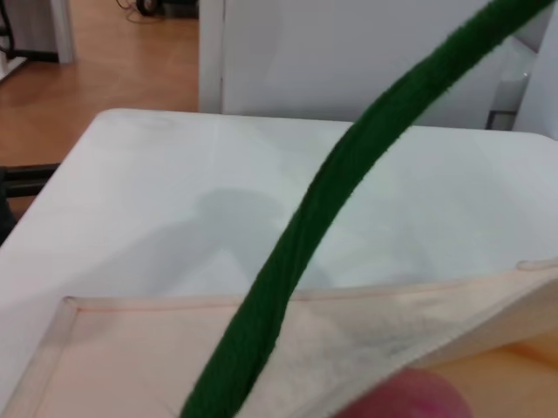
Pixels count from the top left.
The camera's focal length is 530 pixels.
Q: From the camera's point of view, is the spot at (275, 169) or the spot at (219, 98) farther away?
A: the spot at (219, 98)
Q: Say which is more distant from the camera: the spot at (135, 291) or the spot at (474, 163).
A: the spot at (474, 163)
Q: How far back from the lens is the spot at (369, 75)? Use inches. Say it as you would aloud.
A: twenty-eight inches
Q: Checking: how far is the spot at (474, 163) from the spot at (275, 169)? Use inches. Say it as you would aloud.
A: nine inches
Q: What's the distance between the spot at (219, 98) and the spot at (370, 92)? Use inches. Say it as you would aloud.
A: eight inches
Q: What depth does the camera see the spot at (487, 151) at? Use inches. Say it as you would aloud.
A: twenty-five inches
